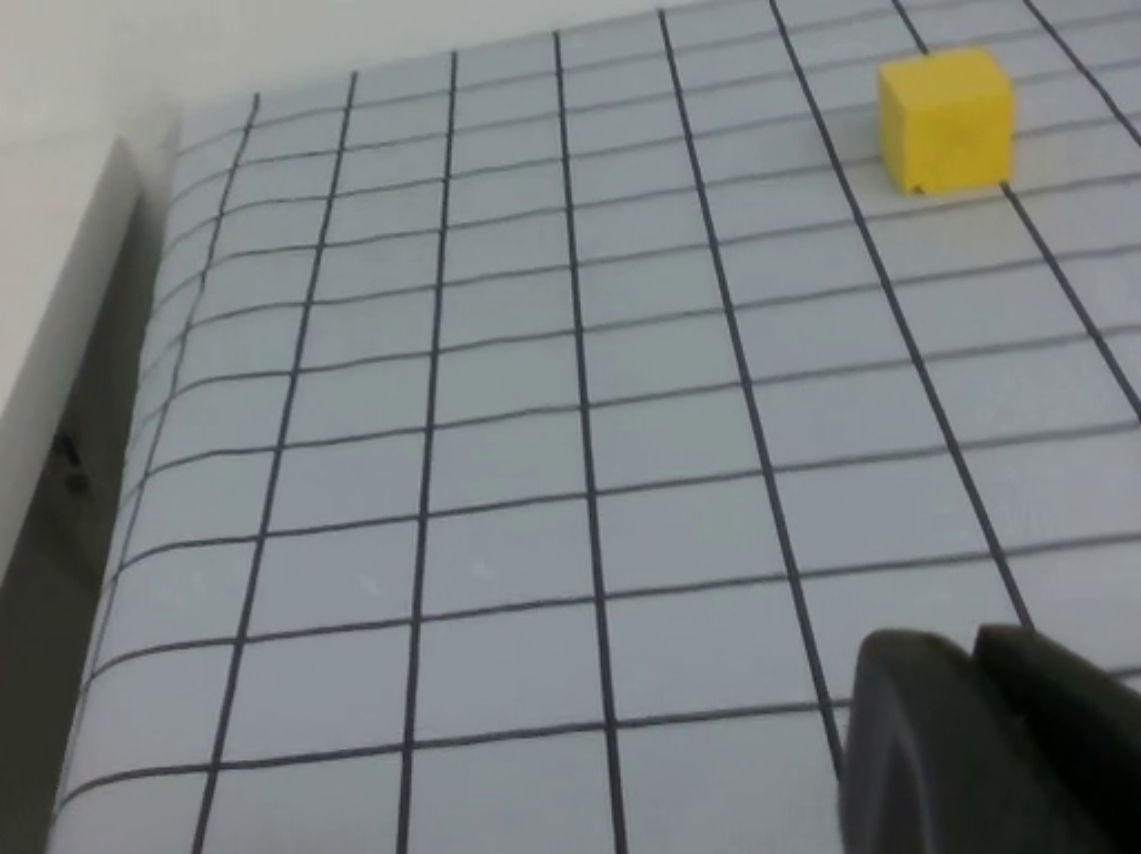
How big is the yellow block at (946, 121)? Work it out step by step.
True size ≈ 4.8 cm
Opposite edges: (942, 51), (952, 193)
Apparent size = √((952 − 942)² + (193 − 51)²) = 142 px
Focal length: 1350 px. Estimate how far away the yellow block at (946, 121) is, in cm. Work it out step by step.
Depth = focal length × true size / apparent size = 1350 × 4.8 / 142 = 45.6 cm
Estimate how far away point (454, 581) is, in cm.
35.6
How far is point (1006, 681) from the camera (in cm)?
10.1
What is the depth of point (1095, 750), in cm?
9.1
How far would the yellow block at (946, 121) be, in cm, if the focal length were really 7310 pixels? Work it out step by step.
Depth = focal length × true size / apparent size = 7310 × 4.8 / 142 = 247.1 cm
